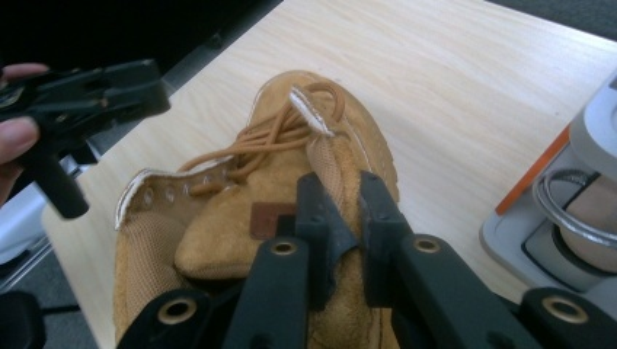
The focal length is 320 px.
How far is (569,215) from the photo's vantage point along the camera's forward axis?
0.195 meters

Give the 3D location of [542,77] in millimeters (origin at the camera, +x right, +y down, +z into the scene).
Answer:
(252, -104, 337)

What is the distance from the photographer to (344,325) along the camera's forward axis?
0.074m

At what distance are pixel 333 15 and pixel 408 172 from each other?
0.899 feet

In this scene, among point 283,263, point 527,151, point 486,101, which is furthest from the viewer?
point 486,101

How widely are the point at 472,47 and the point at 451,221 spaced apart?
0.223 metres

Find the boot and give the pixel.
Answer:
[240,240]

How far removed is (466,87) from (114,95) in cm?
34.2

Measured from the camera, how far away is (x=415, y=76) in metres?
0.375

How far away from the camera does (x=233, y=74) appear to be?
44.9 centimetres

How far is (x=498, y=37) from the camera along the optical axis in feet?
1.231

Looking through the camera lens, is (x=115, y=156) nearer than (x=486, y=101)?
No

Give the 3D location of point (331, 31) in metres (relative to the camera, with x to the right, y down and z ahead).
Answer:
(0.033, -0.202, 0.444)

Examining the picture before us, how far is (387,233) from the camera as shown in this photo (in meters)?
0.076

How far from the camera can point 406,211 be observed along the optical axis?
0.305m

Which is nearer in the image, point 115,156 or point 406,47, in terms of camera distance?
point 406,47

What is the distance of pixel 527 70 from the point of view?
345 mm
